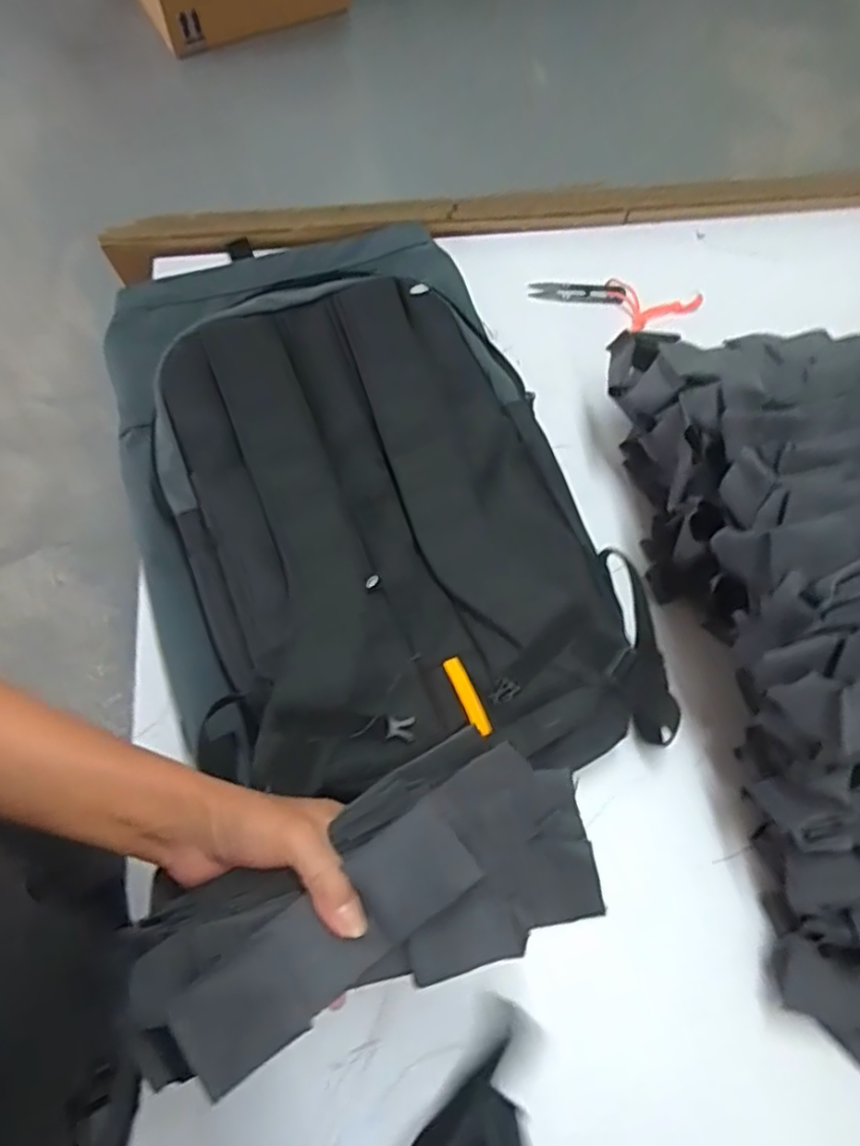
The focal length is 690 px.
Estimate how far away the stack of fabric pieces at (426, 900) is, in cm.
33.1
